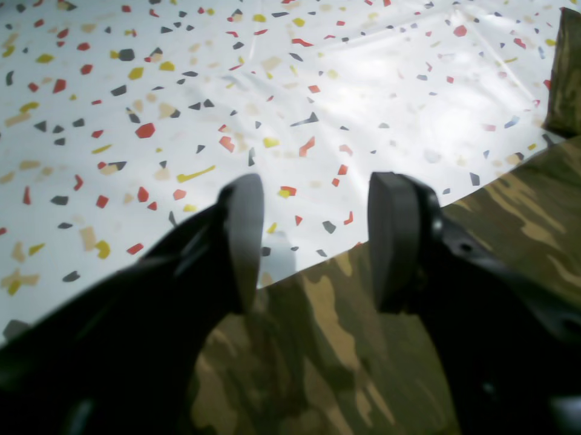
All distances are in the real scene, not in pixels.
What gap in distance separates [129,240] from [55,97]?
0.456 feet

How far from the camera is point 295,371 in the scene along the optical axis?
19.1cm

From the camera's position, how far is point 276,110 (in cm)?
27.4

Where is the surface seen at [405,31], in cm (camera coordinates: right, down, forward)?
(11.3, -18.2, 31.2)

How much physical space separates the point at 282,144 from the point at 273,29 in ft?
0.414

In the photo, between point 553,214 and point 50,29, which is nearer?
point 553,214

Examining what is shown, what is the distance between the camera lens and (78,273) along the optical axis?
0.227 m

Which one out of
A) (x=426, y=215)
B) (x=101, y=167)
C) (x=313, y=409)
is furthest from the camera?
(x=101, y=167)

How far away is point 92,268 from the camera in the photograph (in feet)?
0.749

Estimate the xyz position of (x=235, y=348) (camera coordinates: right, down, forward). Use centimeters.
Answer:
(-3.2, 7.9, 20.0)

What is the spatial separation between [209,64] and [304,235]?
0.174m

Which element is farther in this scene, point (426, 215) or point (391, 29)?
point (391, 29)

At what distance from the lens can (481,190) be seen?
243mm

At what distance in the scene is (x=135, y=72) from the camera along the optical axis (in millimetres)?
287

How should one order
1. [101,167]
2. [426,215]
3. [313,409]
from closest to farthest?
[426,215] < [313,409] < [101,167]

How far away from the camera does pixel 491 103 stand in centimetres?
28.2

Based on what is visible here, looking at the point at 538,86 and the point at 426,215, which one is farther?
the point at 538,86

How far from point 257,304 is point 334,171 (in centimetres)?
11.5

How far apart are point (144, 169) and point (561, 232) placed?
302 mm

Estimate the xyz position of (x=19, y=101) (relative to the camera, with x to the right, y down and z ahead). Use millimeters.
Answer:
(-208, -89, 275)

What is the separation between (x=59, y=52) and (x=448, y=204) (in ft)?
1.118

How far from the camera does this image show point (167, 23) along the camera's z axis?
0.308 meters

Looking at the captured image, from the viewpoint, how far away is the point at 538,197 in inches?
8.92
